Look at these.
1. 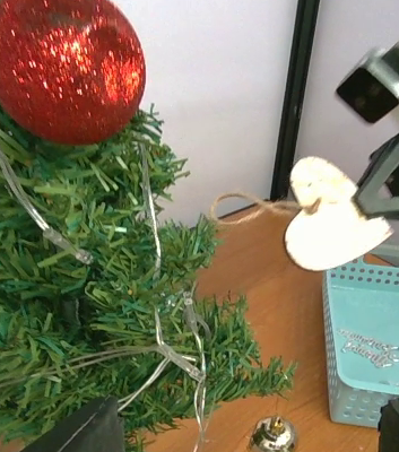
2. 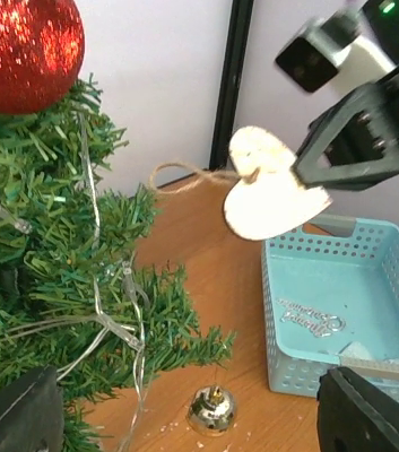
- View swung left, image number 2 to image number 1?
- Yes
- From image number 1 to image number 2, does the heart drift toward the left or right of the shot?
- Left
